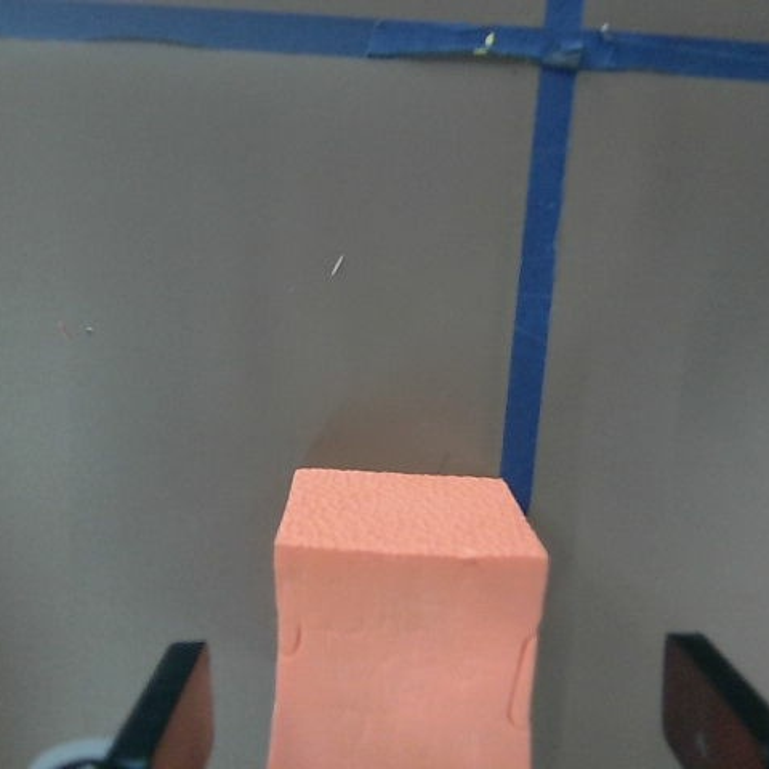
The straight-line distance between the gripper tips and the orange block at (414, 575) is 0.7 inches.
